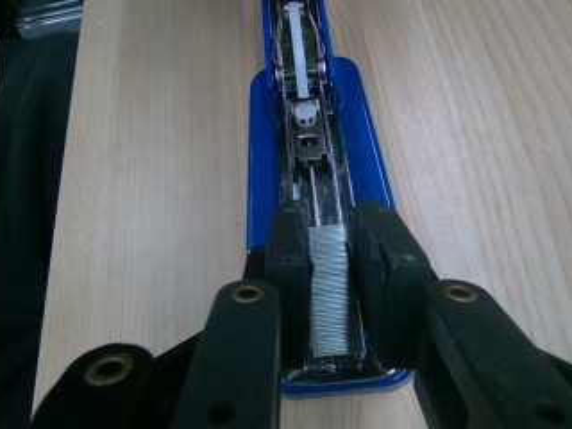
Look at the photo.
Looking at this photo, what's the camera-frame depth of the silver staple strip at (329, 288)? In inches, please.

3.7 in

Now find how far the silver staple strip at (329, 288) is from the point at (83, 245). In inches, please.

4.9 in

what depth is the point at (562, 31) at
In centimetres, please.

16.8 cm

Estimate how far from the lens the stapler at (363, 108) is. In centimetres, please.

15.8 cm

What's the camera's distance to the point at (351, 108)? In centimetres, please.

15.8 cm

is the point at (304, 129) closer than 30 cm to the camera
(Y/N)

Y

